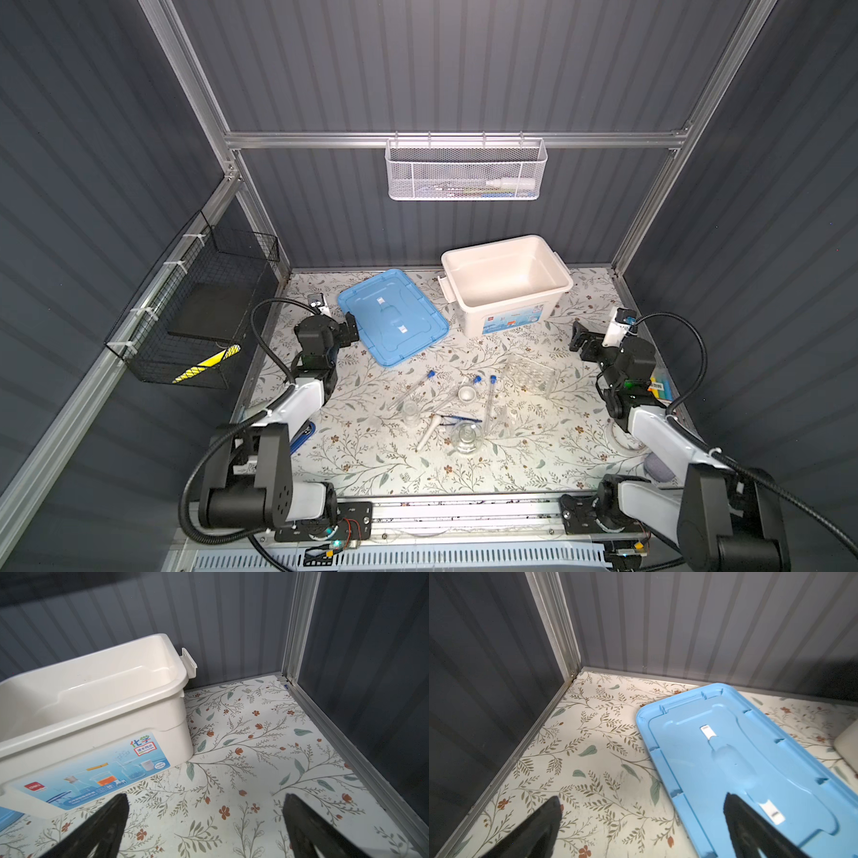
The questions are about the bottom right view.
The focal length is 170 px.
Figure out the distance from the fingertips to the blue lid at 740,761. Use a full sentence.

The blue lid at 740,761 is located 25.1 centimeters from the end effector's fingertips.

